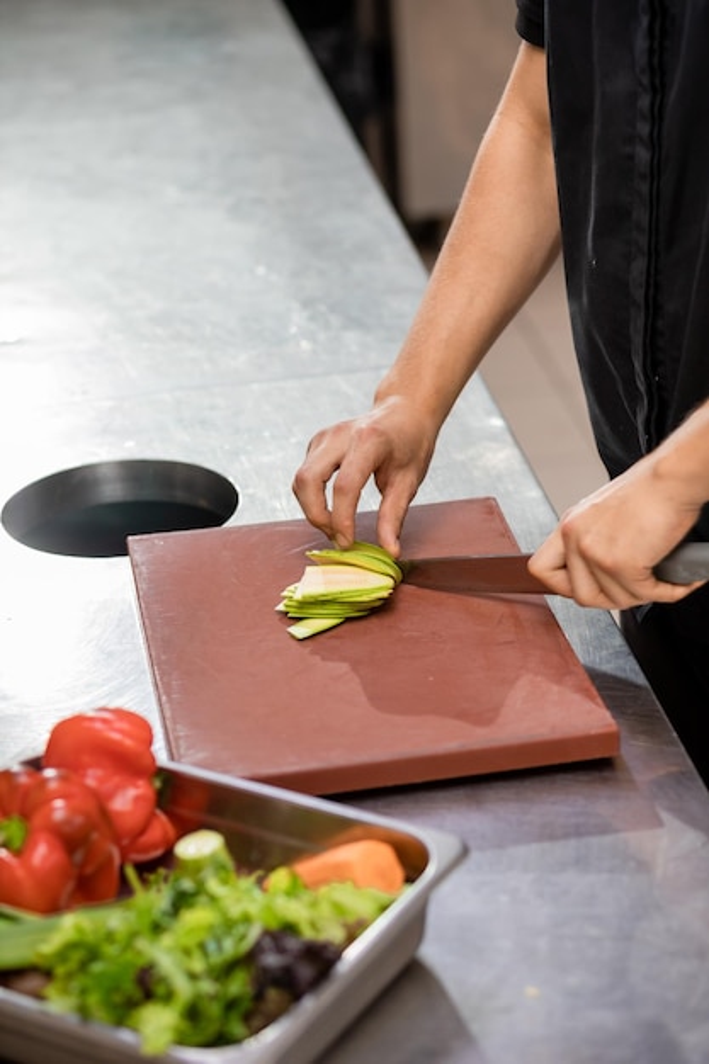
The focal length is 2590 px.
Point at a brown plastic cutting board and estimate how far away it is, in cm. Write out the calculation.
Pixel: (357, 668)
Endpoints: (143, 631), (602, 702)
Apparent size = sqrt((602 - 143)^2 + (702 - 631)^2) = 464 px
True size ≈ 33.2 cm
Depth = focal length * true size / apparent size = 2590 * 33.2 / 464 = 185.3 cm
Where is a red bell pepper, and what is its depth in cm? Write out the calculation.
Pixel: (116, 775)
Endpoints: (82, 714), (162, 854)
Apparent size = sqrt((162 - 82)^2 + (854 - 714)^2) = 161 px
True size ≈ 10.3 cm
Depth = focal length * true size / apparent size = 2590 * 10.3 / 161 = 165.7 cm
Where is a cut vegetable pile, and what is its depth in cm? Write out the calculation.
Pixel: (339, 588)
Endpoints: (288, 616), (393, 560)
Apparent size = sqrt((393 - 288)^2 + (616 - 560)^2) = 119 px
True size ≈ 8.9 cm
Depth = focal length * true size / apparent size = 2590 * 8.9 / 119 = 193.7 cm
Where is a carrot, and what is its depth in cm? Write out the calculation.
Pixel: (354, 865)
Endpoints: (291, 865), (402, 865)
Apparent size = 402 - 291 = 111 px
True size ≈ 6.8 cm
Depth = focal length * true size / apparent size = 2590 * 6.8 / 111 = 158.7 cm
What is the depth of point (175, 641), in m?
1.902
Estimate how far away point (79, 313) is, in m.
2.661
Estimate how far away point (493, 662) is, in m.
1.862
